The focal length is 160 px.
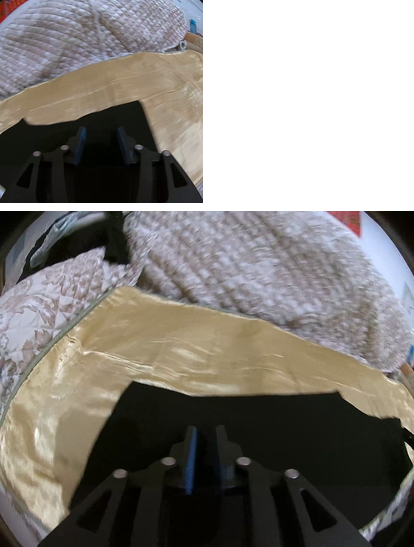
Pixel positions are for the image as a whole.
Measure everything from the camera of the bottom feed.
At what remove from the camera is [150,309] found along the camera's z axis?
0.299 m

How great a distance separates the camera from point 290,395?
0.651 feet

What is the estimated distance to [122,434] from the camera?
0.130 meters

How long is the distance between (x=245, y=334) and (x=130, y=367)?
0.233 meters

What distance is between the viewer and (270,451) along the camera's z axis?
14.0cm

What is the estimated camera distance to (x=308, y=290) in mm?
319

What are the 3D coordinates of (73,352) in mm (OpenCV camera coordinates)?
(-195, -54, 173)

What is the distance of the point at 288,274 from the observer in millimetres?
317

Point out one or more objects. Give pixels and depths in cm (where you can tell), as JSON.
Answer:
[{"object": "black pants", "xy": [297, 418], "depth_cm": 17.2}, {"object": "gold satin sheet", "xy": [181, 355], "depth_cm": 22.8}, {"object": "floral quilt", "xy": [39, 309]}, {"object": "bunched quilted beige bedspread", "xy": [258, 270], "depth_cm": 32.5}]

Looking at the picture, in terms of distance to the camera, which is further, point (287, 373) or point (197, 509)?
point (287, 373)

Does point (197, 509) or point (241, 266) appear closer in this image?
point (197, 509)

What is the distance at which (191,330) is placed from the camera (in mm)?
277

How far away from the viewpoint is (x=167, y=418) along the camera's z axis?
151 mm

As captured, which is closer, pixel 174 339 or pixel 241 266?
pixel 174 339

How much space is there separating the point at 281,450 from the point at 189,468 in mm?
112

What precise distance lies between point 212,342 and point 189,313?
0.112 meters

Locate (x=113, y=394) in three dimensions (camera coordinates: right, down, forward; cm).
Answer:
(-10.2, 0.7, 15.8)

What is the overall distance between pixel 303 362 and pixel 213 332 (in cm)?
19.2
